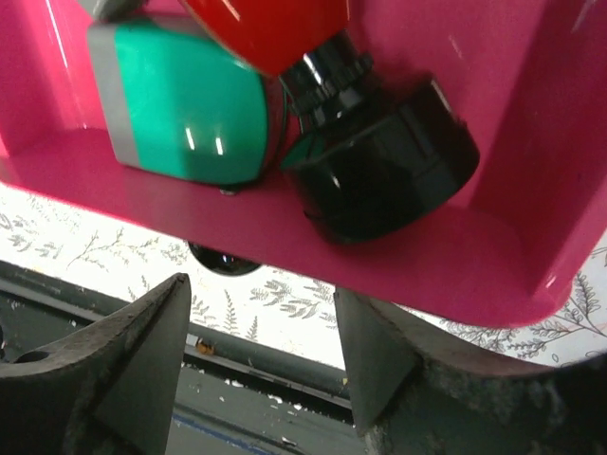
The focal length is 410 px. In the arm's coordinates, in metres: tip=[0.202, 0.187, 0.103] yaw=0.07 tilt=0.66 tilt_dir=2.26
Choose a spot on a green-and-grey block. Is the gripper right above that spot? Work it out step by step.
Green-and-grey block: at (180, 100)
Where the gripper would land: (333, 209)
Error right in the picture: about -0.011 m
Error up in the picture: about 0.064 m
Picture right, in the arm's axes = (cos(yaw), sin(yaw)) = (cos(0.07), sin(0.07)) = (0.998, 0.070)
Picture up, in the arm's axes = (-sin(yaw), cos(yaw)) = (-0.070, 0.998)
Move = error right * picture right + error up * picture up = -0.011 * (0.998, 0.070) + 0.064 * (-0.070, 0.998) = (-0.015, 0.063) m
Target = tip + move = (0.202, 0.187) + (-0.015, 0.063) = (0.187, 0.250) m
Length of the move = sqrt((-0.015)^2 + 0.063^2) = 0.065 m
Lined up (within 0.02 m)? 0.065 >= 0.02, so no
